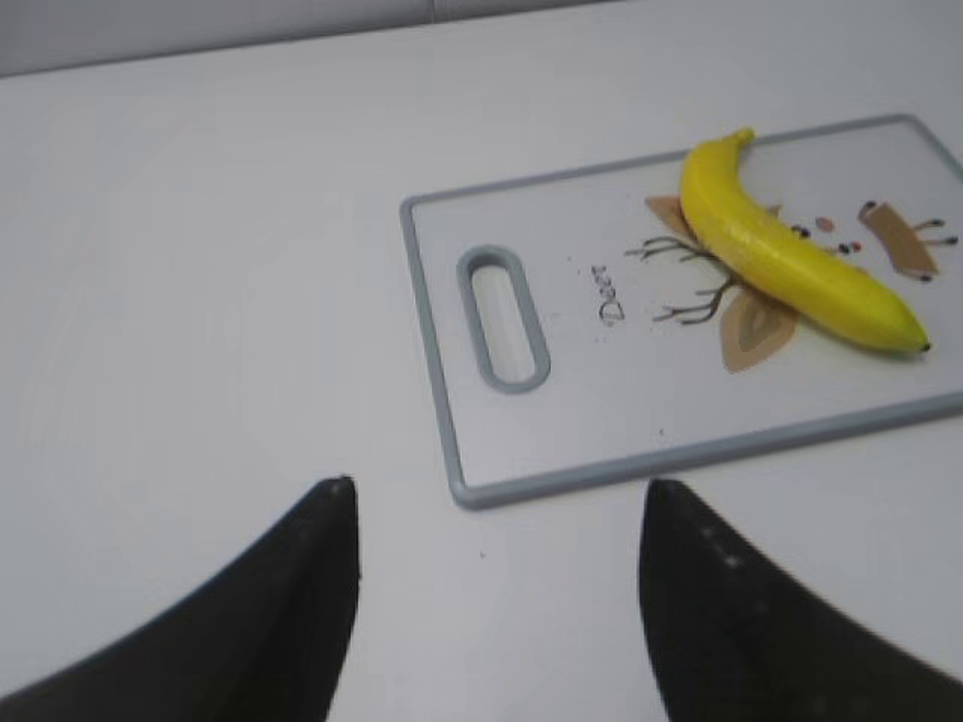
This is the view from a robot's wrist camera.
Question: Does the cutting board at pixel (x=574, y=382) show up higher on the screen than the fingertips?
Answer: yes

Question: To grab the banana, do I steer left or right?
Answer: right

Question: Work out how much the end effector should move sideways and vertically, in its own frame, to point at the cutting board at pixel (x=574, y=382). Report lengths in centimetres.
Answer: 4.4 centimetres right and 9.3 centimetres down

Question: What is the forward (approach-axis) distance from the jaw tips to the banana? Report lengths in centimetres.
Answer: 29.2 centimetres

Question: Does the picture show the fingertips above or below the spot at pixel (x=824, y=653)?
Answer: above

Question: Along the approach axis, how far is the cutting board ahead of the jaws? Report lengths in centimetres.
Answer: 27.1 centimetres

